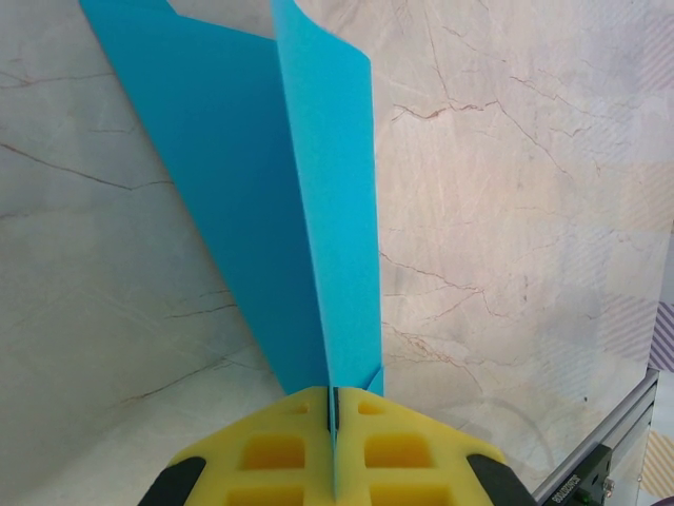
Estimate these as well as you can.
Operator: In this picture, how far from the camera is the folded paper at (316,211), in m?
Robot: About 0.123 m
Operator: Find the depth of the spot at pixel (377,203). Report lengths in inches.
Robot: About 5.6 in
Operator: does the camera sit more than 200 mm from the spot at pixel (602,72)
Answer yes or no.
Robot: Yes
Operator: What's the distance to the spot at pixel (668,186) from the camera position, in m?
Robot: About 0.414 m
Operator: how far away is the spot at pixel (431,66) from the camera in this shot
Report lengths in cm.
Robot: About 14.9 cm
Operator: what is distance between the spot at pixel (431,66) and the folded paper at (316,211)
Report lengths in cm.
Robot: About 7.4 cm
